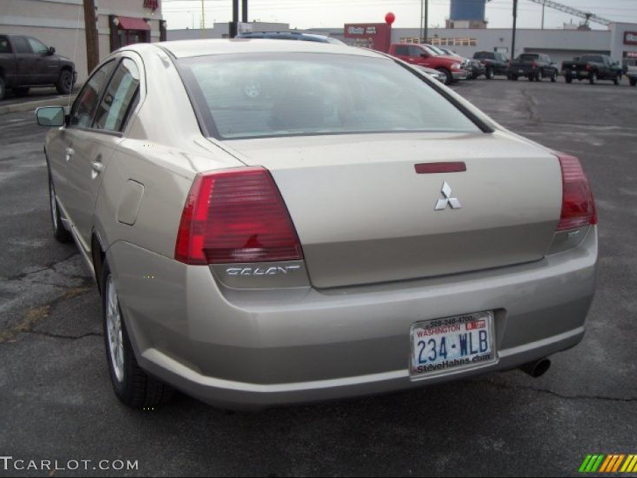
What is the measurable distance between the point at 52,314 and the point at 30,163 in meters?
6.52

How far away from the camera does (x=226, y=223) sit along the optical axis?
2.34 metres

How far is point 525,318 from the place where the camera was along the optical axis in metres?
2.64

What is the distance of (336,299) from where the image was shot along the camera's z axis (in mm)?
2377

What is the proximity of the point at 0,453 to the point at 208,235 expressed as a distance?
128 cm

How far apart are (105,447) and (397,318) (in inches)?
51.3

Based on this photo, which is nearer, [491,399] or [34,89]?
[491,399]

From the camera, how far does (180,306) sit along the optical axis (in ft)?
7.88

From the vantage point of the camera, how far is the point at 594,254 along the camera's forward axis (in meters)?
2.91

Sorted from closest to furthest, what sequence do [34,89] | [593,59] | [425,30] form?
[34,89] < [593,59] < [425,30]

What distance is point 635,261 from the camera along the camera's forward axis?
5.47 m

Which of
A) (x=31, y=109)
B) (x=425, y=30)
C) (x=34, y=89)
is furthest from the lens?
(x=425, y=30)

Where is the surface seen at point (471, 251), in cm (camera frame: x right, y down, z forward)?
(57, 5, 259)

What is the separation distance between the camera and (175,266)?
2402 millimetres

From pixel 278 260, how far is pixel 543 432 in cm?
145

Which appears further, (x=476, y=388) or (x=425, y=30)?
(x=425, y=30)

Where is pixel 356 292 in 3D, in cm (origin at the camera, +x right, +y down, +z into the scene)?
(13, 18, 242)

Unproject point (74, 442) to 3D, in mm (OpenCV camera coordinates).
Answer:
(-979, 817, 2825)

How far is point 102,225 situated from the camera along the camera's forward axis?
123 inches

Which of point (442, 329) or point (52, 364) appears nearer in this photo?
point (442, 329)

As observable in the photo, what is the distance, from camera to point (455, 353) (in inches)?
101

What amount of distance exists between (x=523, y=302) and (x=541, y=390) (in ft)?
2.98

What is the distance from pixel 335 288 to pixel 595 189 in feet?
22.4
